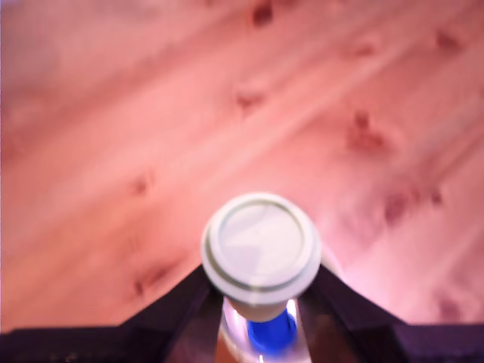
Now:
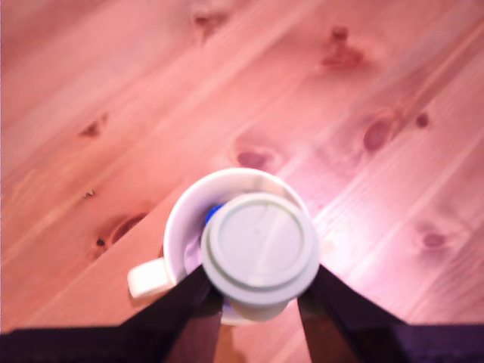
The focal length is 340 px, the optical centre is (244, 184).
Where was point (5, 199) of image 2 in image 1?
[57, 239]
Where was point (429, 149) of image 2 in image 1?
[444, 224]
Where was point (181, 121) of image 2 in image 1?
[220, 182]
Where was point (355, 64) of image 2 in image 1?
[376, 147]
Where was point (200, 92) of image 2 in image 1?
[239, 159]
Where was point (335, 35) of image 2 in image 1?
[358, 120]
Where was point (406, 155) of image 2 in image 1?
[423, 228]
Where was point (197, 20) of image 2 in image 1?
[239, 100]
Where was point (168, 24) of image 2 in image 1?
[214, 101]
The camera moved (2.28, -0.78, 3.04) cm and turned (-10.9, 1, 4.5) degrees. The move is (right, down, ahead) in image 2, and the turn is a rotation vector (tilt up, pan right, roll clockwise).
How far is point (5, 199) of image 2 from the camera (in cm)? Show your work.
In image 1: (57, 239)
Lens distortion: small
Corrected for the turn = (57, 239) rotated by (10.9, -1, -4.5) degrees = (55, 189)
Parallax in x = 55 - 5 = 50 px
Pixels from centre = 55 - 244 = -189 px
Depth = (focal length * move right - pixels from centre * move ahead) / parallax = (340 * 2.28 - (-189) * 3.04) / 50 = (775.2 - (-574.56)) / 50 = 1349.76 / 50 = 27.0 cm
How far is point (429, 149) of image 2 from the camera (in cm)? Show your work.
In image 1: (444, 224)
Lens distortion: small
Corrected for the turn = (444, 224) rotated by (10.9, -1, -4.5) degrees = (436, 144)
Parallax in x = 436 - 429 = 7 px, too small to triangulate
Depth by eye ~ 28.6 cm
